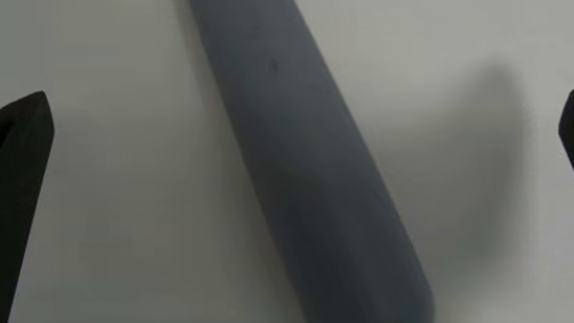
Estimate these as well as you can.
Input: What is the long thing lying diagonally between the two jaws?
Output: It is a smooth, dark grey, bar-like object with a rounded end, but it's too blurry to tell exactly what it is.
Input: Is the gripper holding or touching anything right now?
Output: No, nothing.
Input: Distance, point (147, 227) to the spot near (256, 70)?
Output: Estimated: 1.6 inches.
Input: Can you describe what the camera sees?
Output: A long, dark blue-grey object runs diagonally across a plain pale surface, from the top towards the bottom right. The black tips of the open gripper show at the left and right edges, and a soft shadow falls on the surface to the right. The picture is a little blurry and dimly lit.
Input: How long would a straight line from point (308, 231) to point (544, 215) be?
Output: Approximately 2.2 inches.
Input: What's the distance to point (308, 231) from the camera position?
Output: 5.0 inches or so.
